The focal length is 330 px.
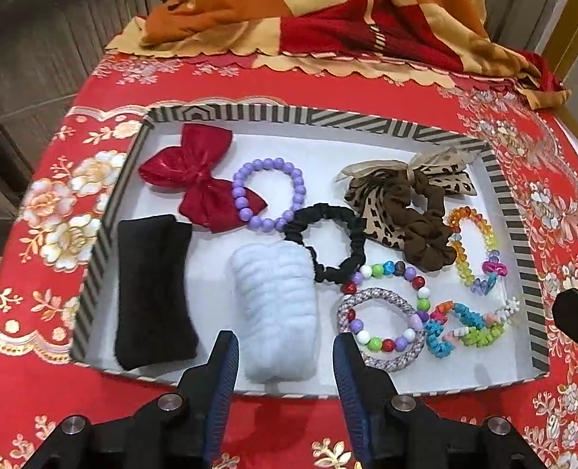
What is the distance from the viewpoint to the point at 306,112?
0.900ft

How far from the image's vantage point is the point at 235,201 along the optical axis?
0.788 feet

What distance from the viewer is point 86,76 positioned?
0.66 meters

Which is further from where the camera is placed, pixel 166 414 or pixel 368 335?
pixel 368 335

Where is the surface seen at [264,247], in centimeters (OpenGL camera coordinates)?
(-1.5, -0.8, -19.7)

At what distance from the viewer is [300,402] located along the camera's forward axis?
188 millimetres

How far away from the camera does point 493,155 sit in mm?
267

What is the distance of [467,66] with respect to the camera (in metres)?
0.40

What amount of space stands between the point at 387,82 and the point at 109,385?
17.00 inches

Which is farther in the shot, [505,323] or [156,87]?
[156,87]

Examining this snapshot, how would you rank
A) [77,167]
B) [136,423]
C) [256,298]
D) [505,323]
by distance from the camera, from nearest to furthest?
[136,423] < [256,298] < [505,323] < [77,167]

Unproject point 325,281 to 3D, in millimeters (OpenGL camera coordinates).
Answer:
(26, -33, -228)

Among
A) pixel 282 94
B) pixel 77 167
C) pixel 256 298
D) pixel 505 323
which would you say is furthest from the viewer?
pixel 282 94

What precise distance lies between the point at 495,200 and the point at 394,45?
10.58 inches

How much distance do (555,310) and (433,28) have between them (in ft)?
1.53

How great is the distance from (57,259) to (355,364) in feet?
0.83

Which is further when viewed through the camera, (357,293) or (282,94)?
(282,94)

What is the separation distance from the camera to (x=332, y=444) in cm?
17.5

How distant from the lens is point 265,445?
0.17m

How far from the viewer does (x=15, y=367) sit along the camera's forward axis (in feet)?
0.57

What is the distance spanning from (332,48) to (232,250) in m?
0.32

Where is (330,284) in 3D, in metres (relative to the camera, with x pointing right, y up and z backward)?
(0.029, -0.035, -0.227)

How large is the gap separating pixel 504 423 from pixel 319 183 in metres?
0.23
